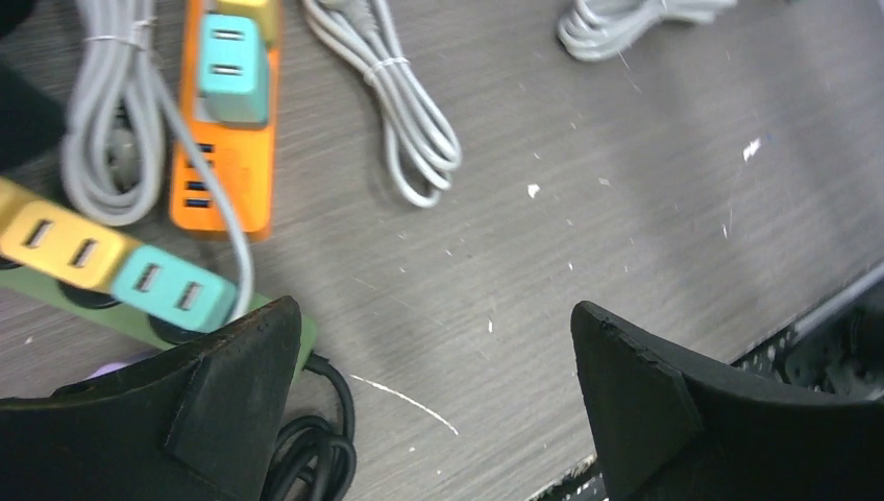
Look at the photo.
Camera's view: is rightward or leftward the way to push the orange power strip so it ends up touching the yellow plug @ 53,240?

leftward

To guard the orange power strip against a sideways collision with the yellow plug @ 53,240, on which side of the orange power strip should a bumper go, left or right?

left

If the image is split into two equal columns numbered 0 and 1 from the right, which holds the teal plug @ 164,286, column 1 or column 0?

column 1

